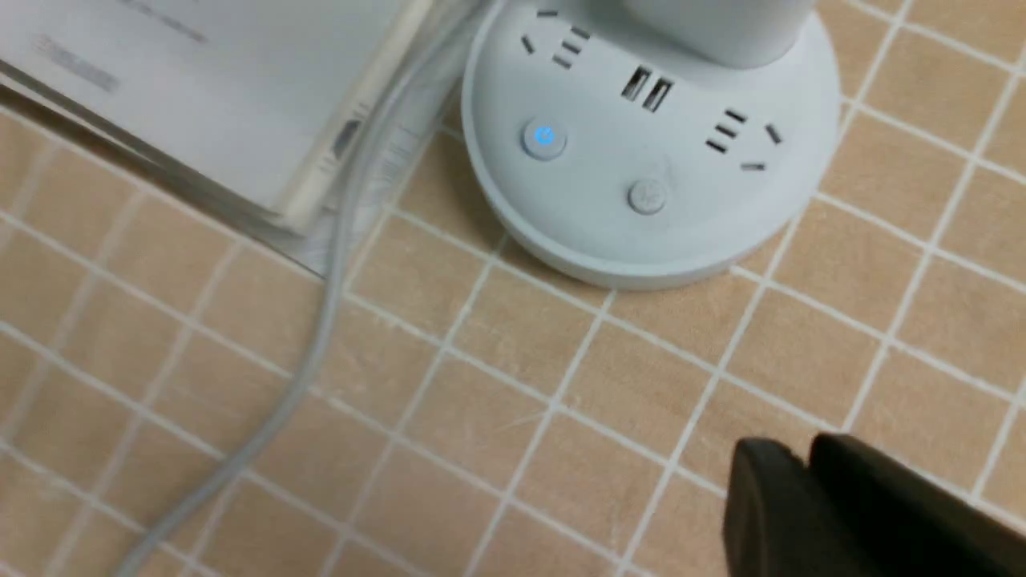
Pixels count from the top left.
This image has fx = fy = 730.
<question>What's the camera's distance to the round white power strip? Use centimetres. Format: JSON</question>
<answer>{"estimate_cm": 25.7}</answer>
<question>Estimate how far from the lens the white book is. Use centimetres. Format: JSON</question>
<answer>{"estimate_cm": 26.3}</answer>
